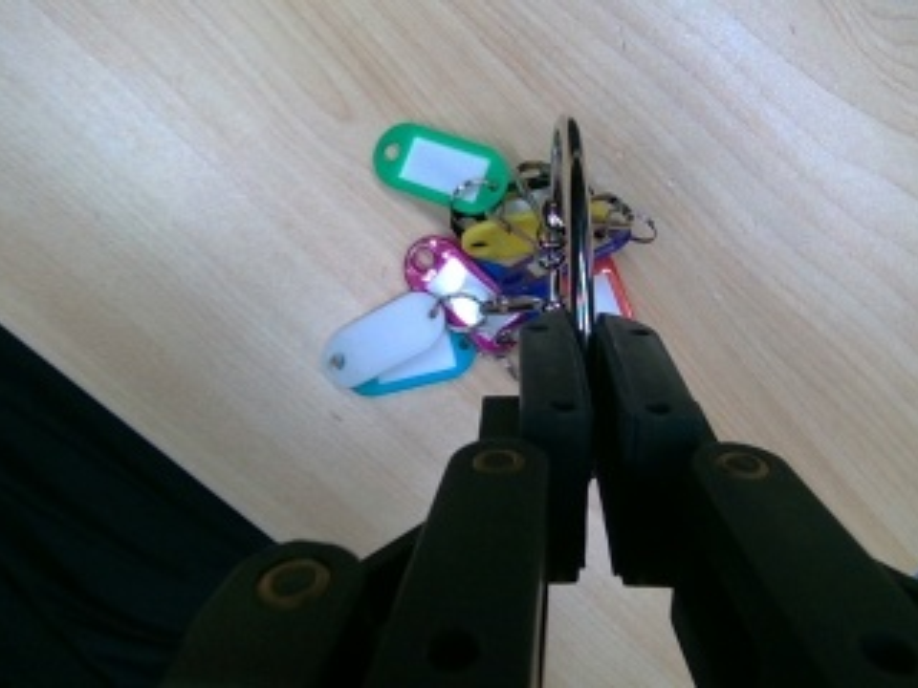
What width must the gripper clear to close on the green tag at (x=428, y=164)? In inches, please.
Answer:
Approximately 0.8 inches
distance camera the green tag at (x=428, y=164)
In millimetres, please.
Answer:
Approximately 203 millimetres
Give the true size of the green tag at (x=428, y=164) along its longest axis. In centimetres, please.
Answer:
Approximately 4.5 centimetres
